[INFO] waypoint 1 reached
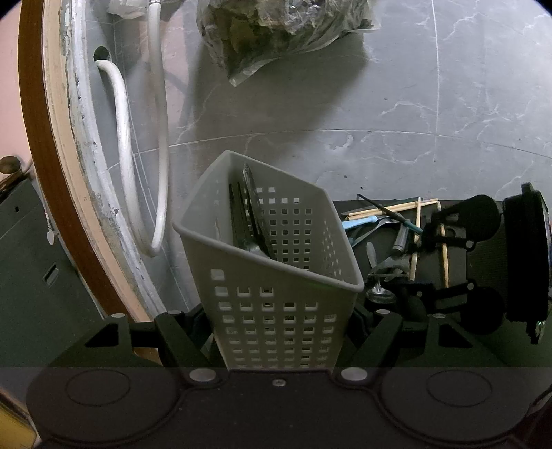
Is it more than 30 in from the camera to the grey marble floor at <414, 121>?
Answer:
no
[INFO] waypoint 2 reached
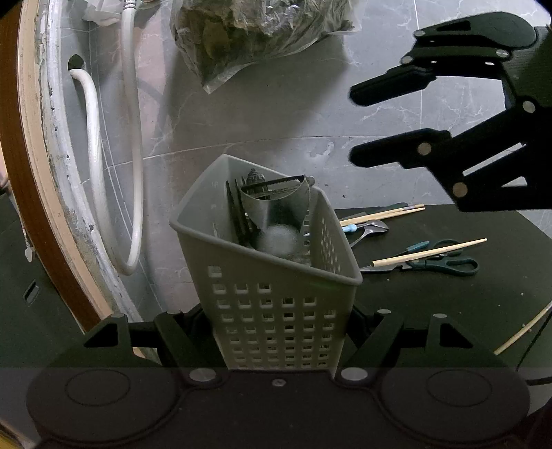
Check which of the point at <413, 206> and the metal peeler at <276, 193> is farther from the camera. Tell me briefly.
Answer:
The point at <413, 206>.
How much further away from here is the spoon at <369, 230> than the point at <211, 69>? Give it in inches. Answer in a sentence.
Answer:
The spoon at <369, 230> sits 6 in further back.
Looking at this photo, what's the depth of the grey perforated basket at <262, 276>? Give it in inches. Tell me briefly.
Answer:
Somewhere near 4 in.
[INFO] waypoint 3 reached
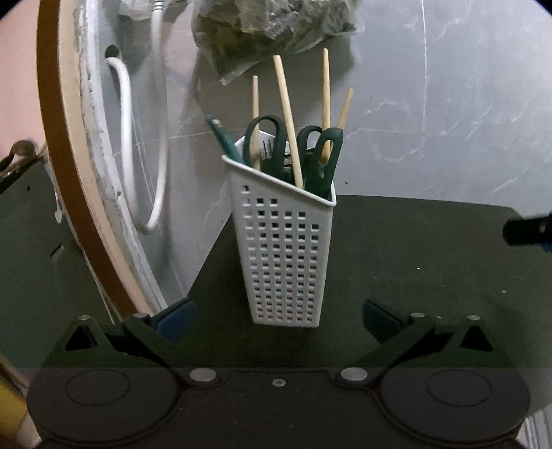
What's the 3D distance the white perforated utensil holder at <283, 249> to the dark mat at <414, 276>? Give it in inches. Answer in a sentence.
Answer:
My estimate is 8 in.
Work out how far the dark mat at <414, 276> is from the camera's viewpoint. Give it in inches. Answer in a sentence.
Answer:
The dark mat at <414, 276> sits about 12 in away.
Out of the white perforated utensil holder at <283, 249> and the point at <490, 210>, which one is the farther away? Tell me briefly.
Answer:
Looks like the point at <490, 210>.
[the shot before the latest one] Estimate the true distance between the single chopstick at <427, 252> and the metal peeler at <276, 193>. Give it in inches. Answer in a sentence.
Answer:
It's about 10 in.
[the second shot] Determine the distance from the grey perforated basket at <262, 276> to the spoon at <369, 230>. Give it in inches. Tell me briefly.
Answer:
Somewhere around 14 in.
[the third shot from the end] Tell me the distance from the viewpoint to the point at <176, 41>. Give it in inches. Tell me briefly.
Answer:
About 13 in.
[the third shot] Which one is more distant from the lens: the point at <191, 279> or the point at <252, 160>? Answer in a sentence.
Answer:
It's the point at <191, 279>.
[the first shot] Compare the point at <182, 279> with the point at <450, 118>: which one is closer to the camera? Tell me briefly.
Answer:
Should be the point at <450, 118>.
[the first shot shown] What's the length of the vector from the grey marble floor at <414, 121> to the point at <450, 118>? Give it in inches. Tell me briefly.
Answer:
approx 3 in
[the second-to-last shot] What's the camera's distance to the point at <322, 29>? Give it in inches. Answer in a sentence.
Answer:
That's 10 in.
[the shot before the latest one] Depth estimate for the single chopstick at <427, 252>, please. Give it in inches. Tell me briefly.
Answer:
Looks like 13 in.
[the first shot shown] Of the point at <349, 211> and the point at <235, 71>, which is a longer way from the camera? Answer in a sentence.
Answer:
That's the point at <349, 211>.
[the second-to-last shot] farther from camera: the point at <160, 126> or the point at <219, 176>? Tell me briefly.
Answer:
Probably the point at <160, 126>.
